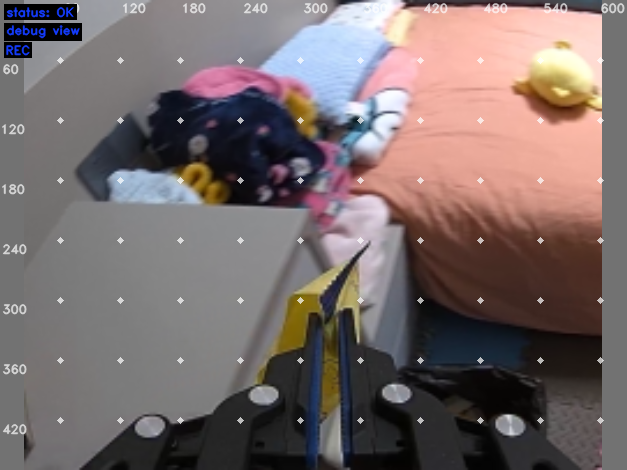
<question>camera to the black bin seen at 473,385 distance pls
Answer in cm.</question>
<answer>68.0 centimetres</answer>
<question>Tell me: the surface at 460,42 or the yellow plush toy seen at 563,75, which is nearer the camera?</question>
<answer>the yellow plush toy seen at 563,75</answer>
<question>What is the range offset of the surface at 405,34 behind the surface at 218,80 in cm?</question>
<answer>54.2 centimetres</answer>
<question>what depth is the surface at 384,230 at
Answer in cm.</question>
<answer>68.7 centimetres</answer>
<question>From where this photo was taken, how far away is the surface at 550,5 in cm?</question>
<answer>114.0 centimetres</answer>
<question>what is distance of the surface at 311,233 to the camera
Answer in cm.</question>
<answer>35.6 centimetres</answer>
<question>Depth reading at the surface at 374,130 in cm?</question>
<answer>76.2 centimetres</answer>
